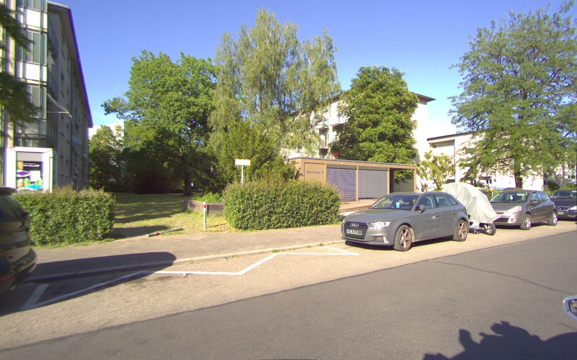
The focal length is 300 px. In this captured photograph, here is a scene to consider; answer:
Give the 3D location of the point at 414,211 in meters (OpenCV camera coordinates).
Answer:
(3.18, 0.71, 7.57)

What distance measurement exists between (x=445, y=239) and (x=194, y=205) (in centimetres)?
1082

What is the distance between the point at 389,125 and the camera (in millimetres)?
27610

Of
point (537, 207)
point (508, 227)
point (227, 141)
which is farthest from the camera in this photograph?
point (227, 141)

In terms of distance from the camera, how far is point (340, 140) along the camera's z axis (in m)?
30.9

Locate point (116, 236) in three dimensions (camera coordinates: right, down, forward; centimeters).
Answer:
(-492, 147, 833)

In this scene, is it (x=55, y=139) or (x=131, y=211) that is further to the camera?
(x=55, y=139)

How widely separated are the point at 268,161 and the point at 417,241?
1090 cm

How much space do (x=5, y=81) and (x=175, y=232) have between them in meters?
7.89

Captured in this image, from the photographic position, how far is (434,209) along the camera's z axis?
25.9 ft

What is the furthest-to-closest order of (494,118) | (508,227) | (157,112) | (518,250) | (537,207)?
(157,112) > (494,118) > (537,207) > (508,227) > (518,250)

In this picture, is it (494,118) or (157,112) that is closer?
(494,118)

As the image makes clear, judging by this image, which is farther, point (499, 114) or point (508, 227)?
point (499, 114)

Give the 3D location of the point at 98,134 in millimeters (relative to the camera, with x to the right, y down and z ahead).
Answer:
(-51323, -12292, 78837)

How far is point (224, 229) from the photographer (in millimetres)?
9838

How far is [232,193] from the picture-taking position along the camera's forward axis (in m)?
10.1

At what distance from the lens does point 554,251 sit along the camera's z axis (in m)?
6.70

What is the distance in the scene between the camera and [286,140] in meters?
22.6

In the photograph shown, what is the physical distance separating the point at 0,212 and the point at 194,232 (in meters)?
5.67

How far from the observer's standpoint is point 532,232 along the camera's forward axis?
9739mm

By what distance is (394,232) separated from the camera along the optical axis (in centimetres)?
712

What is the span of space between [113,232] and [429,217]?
898cm

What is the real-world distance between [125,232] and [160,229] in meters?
0.96
